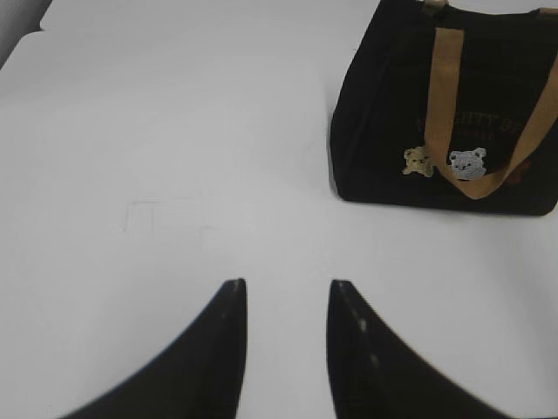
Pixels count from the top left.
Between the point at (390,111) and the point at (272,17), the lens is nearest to the point at (390,111).
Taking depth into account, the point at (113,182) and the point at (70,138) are 100 mm apart.
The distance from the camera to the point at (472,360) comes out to 354 mm.
